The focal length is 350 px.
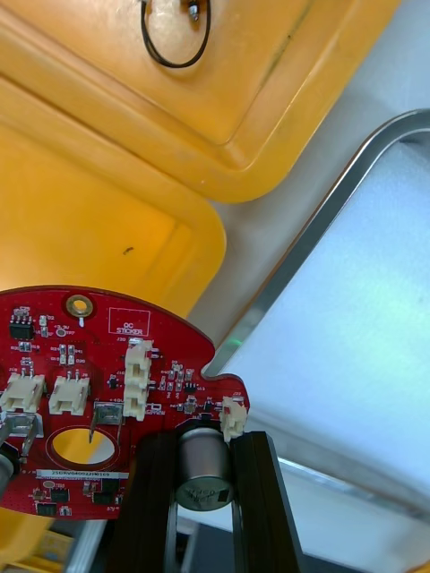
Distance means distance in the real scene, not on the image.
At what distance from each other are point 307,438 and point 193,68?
0.962 feet

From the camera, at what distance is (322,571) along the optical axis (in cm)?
40.2

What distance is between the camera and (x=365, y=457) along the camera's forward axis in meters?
0.32

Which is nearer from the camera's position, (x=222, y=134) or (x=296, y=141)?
(x=296, y=141)

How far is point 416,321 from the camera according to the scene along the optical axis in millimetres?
261

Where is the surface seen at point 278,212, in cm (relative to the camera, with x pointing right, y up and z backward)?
(4.6, 4.2, -22.6)

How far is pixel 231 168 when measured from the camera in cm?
14.9

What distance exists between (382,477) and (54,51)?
0.41 m

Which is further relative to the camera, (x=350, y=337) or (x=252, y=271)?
(x=350, y=337)

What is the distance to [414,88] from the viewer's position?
0.657 feet

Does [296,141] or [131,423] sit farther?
[296,141]

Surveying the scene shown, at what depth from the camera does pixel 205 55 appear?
186 mm

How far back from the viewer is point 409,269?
0.24m

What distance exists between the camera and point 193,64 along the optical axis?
0.19 metres

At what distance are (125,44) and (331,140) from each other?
5.00 inches

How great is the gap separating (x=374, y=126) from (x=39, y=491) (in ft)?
0.79

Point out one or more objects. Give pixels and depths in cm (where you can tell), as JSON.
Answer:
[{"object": "black cable", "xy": [182, 65]}, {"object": "round red circuit board", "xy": [98, 385], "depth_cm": 9.9}, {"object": "metal tray", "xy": [304, 252], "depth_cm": 20.5}]

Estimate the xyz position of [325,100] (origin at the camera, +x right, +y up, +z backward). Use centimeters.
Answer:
(4.7, 7.0, -13.8)
